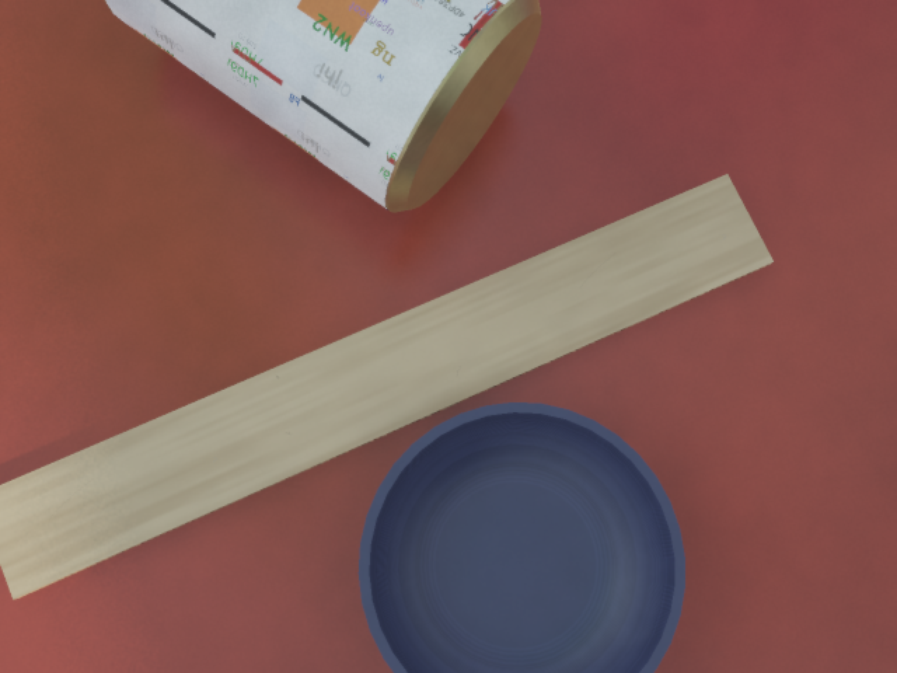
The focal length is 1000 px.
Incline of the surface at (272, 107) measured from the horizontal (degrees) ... 77
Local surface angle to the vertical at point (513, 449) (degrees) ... 51
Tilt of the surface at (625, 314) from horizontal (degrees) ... 0
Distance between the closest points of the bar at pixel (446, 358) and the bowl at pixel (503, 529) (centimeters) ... 1.4
